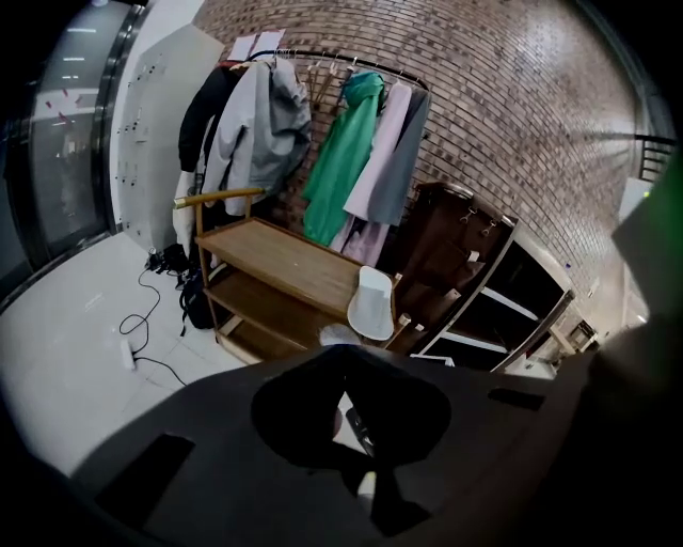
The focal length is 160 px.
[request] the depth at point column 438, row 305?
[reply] In camera coordinates, point column 438, row 305 has a depth of 618 mm.
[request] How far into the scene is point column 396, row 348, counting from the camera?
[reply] In camera coordinates, point column 396, row 348 has a depth of 814 mm.
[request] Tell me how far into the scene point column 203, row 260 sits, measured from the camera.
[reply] The distance from the camera to point column 203, row 260 is 470 mm.
